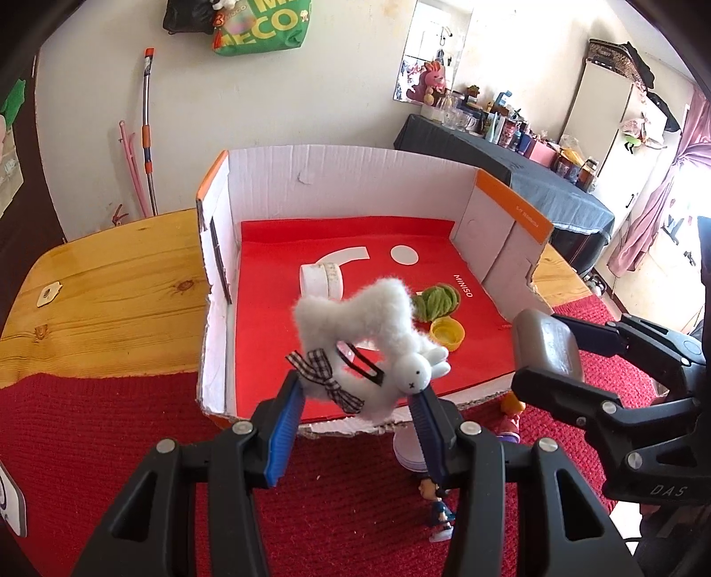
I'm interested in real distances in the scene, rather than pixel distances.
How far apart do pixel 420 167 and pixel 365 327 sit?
0.790 ft

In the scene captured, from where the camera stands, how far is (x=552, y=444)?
0.200ft

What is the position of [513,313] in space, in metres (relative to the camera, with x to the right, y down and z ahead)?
(0.166, 0.006, 0.254)

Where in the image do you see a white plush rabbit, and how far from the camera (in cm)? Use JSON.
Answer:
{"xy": [368, 337], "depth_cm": 9.9}

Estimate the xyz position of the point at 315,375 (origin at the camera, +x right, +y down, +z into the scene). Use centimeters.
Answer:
(-1.6, 2.7, 10.6)

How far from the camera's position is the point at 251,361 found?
0.189 metres

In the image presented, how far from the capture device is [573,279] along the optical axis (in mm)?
374

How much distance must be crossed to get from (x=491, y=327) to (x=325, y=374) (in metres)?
0.203

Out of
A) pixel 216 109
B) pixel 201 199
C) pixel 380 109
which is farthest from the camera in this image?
pixel 380 109

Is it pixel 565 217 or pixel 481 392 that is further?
pixel 565 217

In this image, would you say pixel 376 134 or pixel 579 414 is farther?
pixel 376 134

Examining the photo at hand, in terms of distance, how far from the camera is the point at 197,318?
21.4 centimetres

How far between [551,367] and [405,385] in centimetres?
7.4

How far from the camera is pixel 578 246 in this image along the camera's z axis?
48.69 inches

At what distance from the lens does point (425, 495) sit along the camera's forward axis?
0.138m

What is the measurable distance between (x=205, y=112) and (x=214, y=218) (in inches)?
41.76

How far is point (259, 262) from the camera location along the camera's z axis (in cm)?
26.0

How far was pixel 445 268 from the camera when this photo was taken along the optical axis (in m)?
0.301
